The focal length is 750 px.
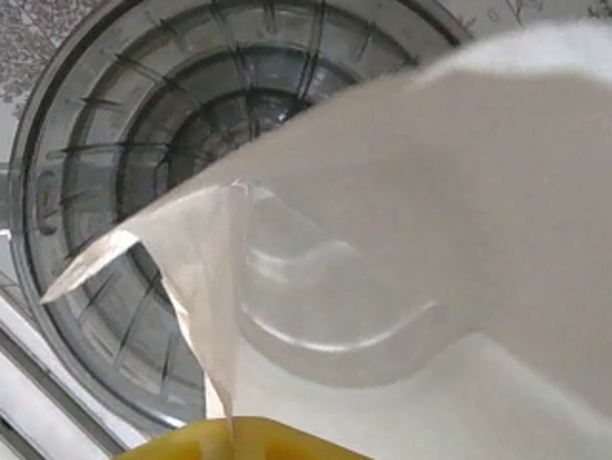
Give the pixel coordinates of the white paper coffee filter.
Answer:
[502, 289]

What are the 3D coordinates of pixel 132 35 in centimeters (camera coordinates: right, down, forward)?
(-3.5, -4.0, 14.7)

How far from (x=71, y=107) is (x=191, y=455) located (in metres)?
0.090

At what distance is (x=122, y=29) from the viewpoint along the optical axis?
14.4 centimetres

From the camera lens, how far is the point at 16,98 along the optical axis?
30.6 cm

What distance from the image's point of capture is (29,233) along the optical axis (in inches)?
5.79

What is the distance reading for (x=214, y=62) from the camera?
16.5 centimetres

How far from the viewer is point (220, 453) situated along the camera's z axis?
0.268ft

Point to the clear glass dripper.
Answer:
(105,144)

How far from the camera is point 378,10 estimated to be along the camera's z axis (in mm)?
151

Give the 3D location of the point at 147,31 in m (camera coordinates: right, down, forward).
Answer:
(-0.033, -0.041, 0.149)

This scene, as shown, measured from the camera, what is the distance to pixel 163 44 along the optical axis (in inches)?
6.06

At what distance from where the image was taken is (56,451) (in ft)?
1.092
